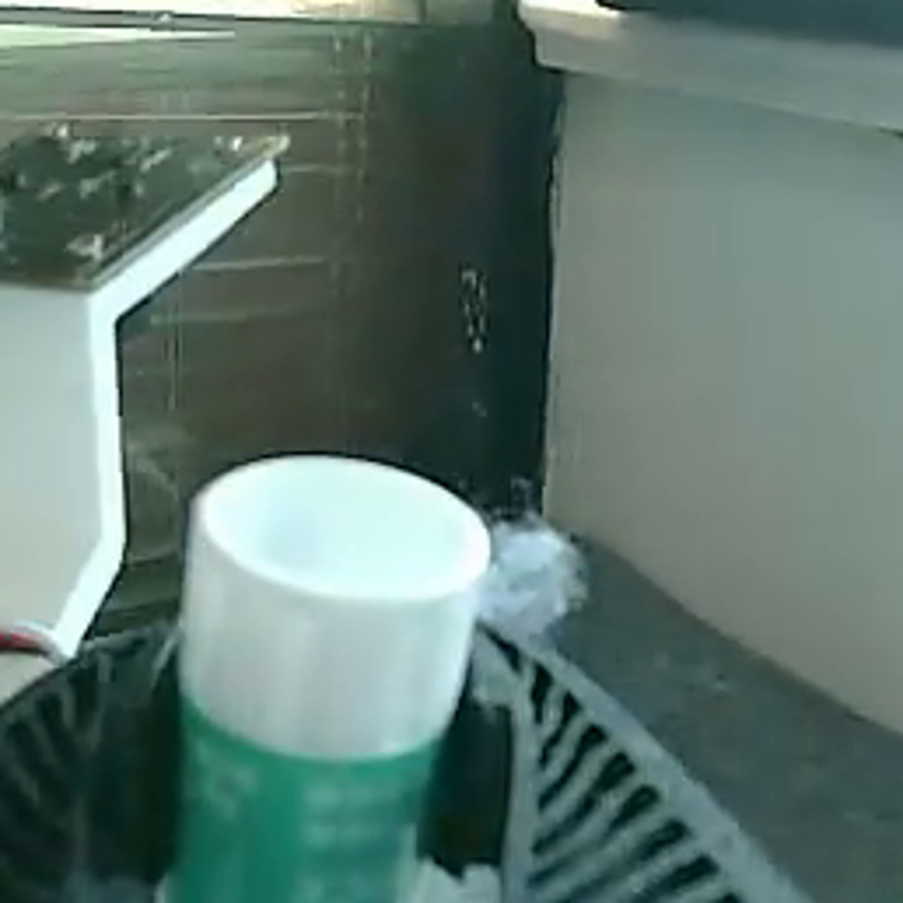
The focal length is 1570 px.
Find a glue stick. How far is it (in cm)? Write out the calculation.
Location: (292, 901)
Endpoints: (179, 823), (423, 844)
Apparent size = √((423 - 179)² + (844 - 823)²) = 245 px
Physical size ≈ 1.7 cm
Distance = focal length × physical size / apparent size = 1570 × 1.7 / 245 = 10.9 cm
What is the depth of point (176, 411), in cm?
74.2
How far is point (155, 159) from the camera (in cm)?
18.9
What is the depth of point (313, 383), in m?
0.77
